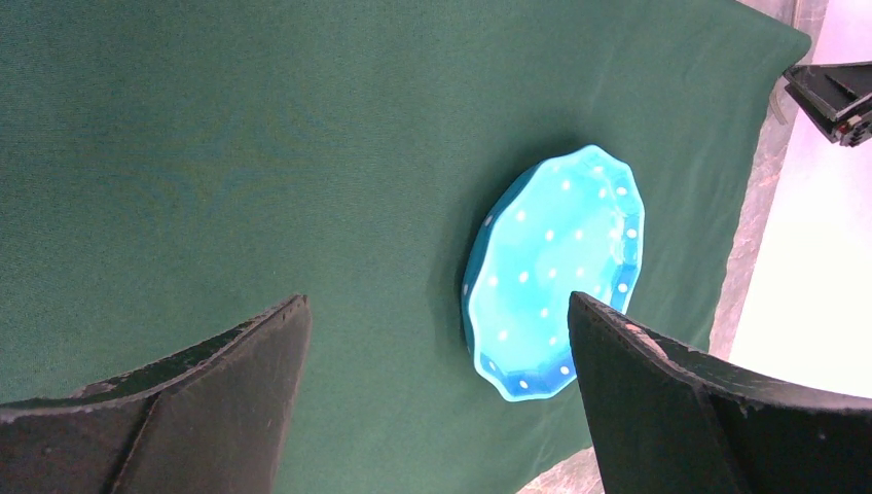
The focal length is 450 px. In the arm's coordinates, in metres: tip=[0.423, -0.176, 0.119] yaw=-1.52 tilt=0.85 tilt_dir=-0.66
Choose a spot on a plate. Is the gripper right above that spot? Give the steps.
Plate: at (558, 241)
Spot straight below the gripper: (320, 241)
Error right in the image ≈ 0.184 m
Error up in the image ≈ -0.028 m
Image right, in the arm's axes = (cos(yaw), sin(yaw)) = (cos(-1.52), sin(-1.52)) = (0.051, -0.999)
Image up, in the arm's axes = (-sin(yaw), cos(yaw)) = (0.999, 0.051)
Move = error right × image right + error up × image up = 0.184 × (0.051, -0.999) + (-0.028) × (0.999, 0.051) = (-0.019, -0.185) m
Target = tip + move = (0.423, -0.176) + (-0.019, -0.185) = (0.404, -0.361) m
Length of the move = √((-0.019)² + (-0.185)²) = 0.186 m
Lined up (within 0.02 m)? 0.186 ≥ 0.02, so no
